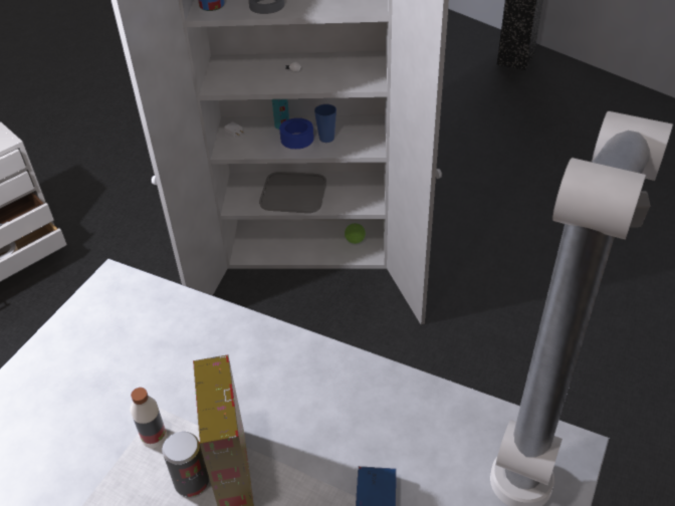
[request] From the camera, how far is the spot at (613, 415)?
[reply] 2.30 metres.
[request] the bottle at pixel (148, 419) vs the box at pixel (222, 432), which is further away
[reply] The bottle.
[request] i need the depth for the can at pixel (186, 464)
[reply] 1.31 metres.
